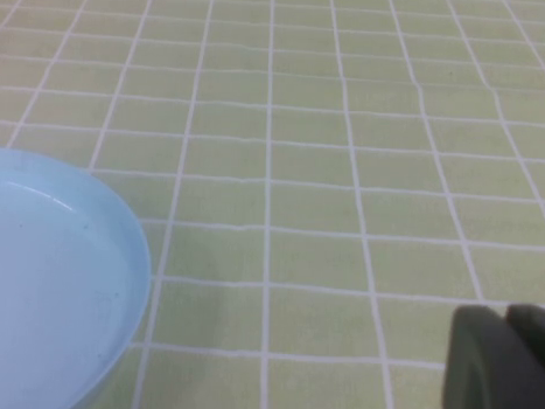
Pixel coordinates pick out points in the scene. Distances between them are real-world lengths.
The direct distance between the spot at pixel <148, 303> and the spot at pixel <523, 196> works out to 227mm.
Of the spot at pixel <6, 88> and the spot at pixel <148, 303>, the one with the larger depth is the spot at pixel <6, 88>.
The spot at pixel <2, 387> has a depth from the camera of 277mm.
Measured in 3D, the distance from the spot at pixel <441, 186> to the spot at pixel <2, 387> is 263mm.
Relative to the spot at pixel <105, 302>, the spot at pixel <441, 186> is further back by 102mm.
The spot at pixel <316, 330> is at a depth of 319mm.
